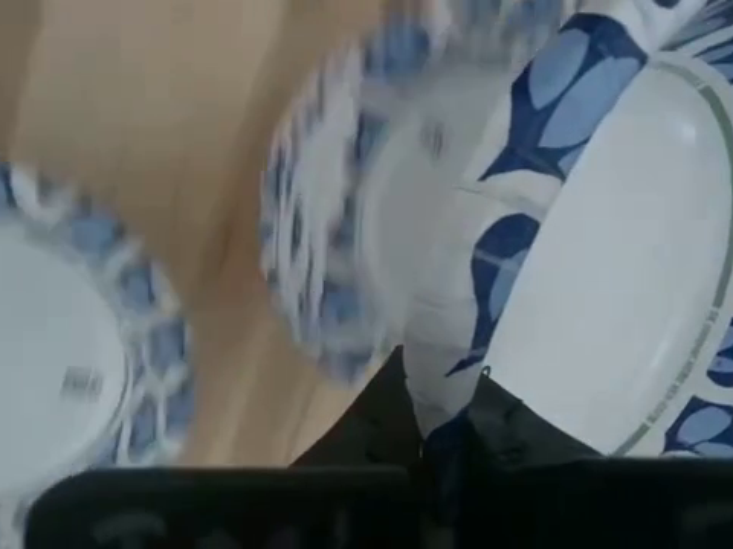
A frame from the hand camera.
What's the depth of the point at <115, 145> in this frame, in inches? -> 8.4in.
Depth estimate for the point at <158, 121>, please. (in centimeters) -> 21.6cm.
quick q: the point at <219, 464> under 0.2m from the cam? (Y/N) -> N.
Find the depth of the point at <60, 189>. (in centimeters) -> 20.9cm.
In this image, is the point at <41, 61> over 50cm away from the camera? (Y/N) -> N.
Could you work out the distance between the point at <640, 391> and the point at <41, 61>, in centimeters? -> 26.2cm.
